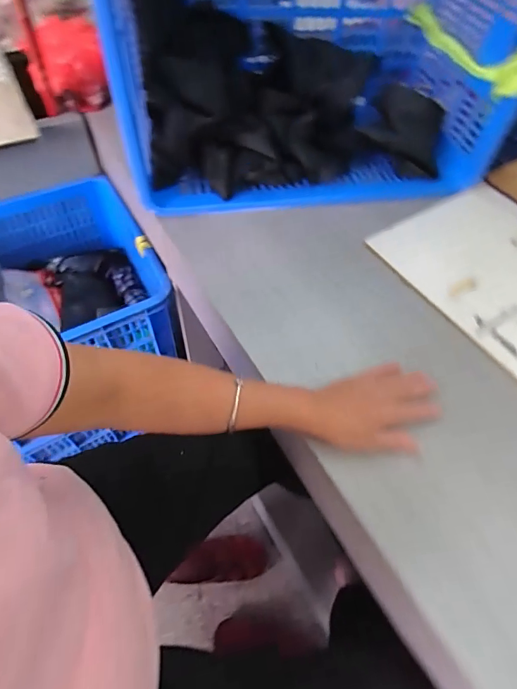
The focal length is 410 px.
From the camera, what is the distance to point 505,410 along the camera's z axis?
483 millimetres

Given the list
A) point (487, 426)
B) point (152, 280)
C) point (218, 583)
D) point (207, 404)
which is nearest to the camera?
point (207, 404)

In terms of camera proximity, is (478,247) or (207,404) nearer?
(207,404)

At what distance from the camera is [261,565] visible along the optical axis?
104.4cm

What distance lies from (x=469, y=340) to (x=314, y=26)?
2.101ft

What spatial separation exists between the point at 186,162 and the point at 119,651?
2.050 feet

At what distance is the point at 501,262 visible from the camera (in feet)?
2.024

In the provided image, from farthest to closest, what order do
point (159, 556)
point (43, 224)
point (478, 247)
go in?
point (43, 224), point (478, 247), point (159, 556)

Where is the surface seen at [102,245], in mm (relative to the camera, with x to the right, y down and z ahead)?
(-387, -252, 1003)

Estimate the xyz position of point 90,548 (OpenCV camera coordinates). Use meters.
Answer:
(-0.142, 0.168, 0.379)

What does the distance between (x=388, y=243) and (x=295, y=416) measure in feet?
1.130

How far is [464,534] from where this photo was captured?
438 millimetres

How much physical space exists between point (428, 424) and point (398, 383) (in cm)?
5.5

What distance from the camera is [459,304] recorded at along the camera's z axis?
1.890 ft

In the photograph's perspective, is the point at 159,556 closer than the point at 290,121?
Yes

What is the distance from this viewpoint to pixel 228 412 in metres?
0.432

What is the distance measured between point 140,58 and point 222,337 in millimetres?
442

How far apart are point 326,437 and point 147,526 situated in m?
0.267

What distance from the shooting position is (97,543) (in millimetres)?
399

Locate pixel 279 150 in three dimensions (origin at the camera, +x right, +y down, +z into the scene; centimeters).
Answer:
(3.6, -34.0, 66.5)

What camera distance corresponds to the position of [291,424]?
0.452 m

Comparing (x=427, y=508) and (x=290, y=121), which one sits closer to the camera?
(x=427, y=508)

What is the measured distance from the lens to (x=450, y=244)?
627mm
